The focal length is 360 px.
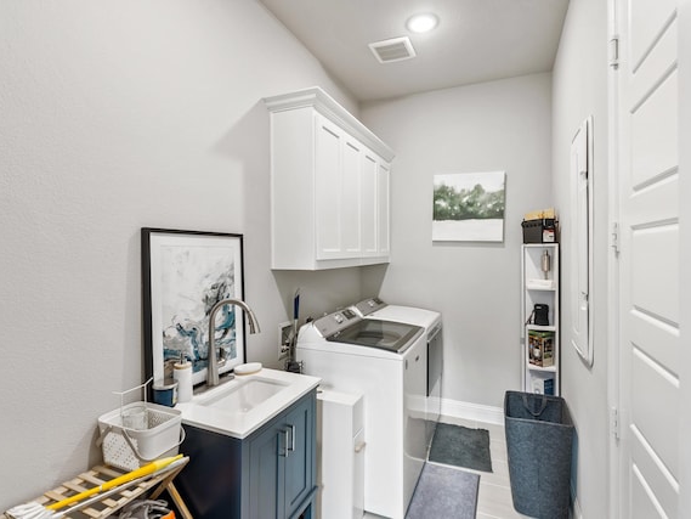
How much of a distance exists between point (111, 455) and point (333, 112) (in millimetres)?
1989

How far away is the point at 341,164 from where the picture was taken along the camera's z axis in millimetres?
2386

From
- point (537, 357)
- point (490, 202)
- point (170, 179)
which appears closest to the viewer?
point (170, 179)

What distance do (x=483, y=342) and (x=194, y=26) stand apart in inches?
117

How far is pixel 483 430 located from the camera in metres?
2.89

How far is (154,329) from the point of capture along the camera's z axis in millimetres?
1428

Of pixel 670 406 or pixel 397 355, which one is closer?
pixel 670 406

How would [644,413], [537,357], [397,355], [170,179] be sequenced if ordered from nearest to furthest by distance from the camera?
[644,413]
[170,179]
[397,355]
[537,357]

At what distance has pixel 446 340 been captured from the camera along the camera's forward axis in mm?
3205

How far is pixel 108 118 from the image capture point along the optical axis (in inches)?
51.0

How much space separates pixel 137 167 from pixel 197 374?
0.92 metres

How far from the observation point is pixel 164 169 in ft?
4.94

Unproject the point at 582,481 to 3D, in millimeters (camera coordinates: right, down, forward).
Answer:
(1153, 1080, 1695)

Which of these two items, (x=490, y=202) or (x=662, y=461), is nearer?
(x=662, y=461)

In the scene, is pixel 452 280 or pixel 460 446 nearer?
pixel 460 446

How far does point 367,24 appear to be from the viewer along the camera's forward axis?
227 centimetres

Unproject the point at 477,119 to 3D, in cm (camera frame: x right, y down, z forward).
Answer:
(115, -121, 305)

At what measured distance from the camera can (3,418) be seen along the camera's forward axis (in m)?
1.03

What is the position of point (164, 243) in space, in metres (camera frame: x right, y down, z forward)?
(-0.74, -0.06, 1.48)

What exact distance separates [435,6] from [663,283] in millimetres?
1980

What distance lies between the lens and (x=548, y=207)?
2.85 m

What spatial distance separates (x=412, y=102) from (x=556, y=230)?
1724 mm

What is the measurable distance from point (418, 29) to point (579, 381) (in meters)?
2.29
